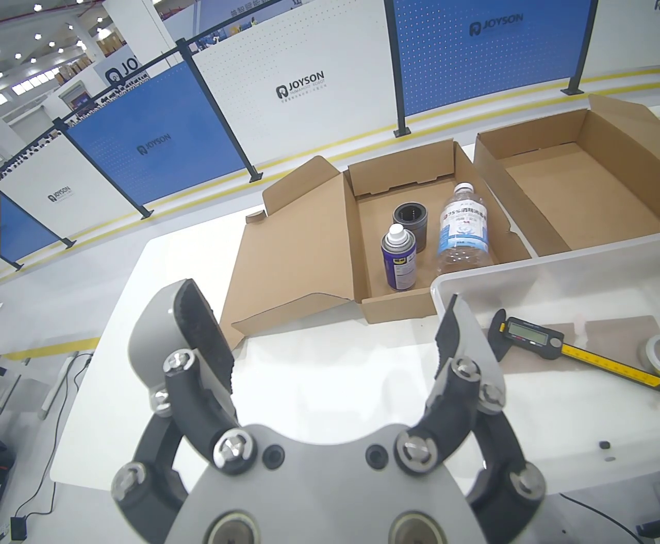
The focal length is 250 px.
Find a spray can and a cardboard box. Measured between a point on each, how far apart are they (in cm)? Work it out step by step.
Spray can: pixel (399, 248), depth ≈ 31.0 cm
Cardboard box: pixel (310, 254), depth ≈ 41.9 cm
Offset in the image plane ≈ 11.9 cm
Depth offset = 41.9 − 31.0 = 10.9 cm
Total distance = √(offset in the image plane² + depth offset²) = √(11.9² + 10.9²) = 16.1 cm
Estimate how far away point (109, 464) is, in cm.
36.2
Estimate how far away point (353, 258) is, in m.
0.378
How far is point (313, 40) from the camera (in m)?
1.733
